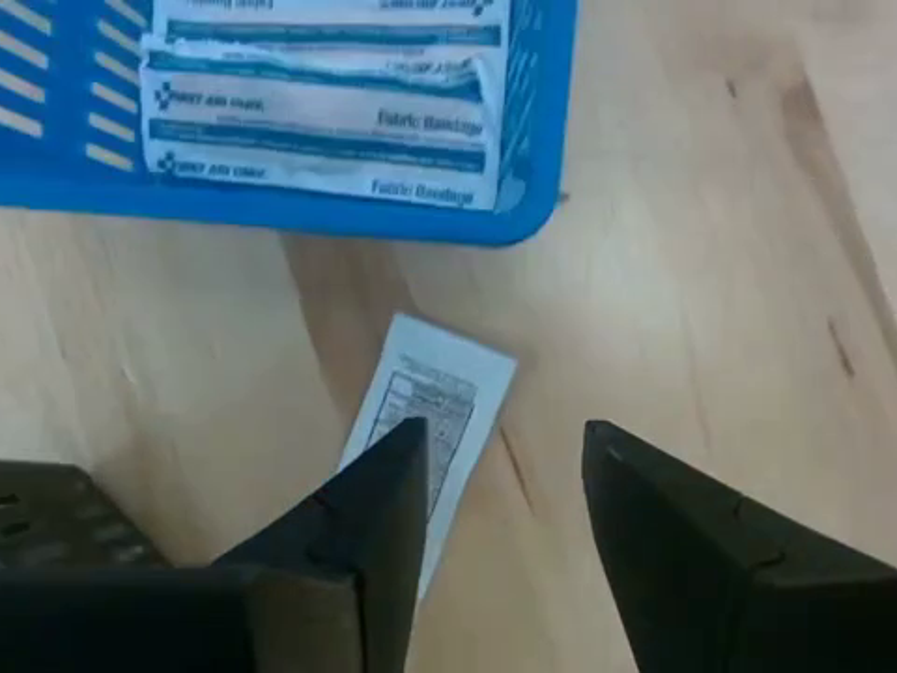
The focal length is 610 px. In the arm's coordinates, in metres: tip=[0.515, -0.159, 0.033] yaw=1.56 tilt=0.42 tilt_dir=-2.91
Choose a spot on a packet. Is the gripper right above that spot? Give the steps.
Packet: at (447, 389)
Spot straight below the gripper: (510, 421)
Gap right in the image ≈ -0.016 m
Gap up in the image ≈ 0.008 m
Image right, in the arm's axes = (cos(yaw), sin(yaw)) = (cos(1.56), sin(1.56)) = (0.011, 1.000)
Image up, in the arm's axes = (-sin(yaw), cos(yaw)) = (-1.000, 0.011)
Move = gap right · image right + gap up · image up = -0.016 · (0.011, 1.000) + 0.008 · (-1.000, 0.011) = (-0.008, -0.016) m
Target = tip + move = (0.515, -0.159) + (-0.008, -0.016) = (0.507, -0.175) m
Length of the move = √((-0.008)² + (-0.016)²) = 0.018 m
Lined up (within 0.02 m)? 0.018 < 0.02, so yes
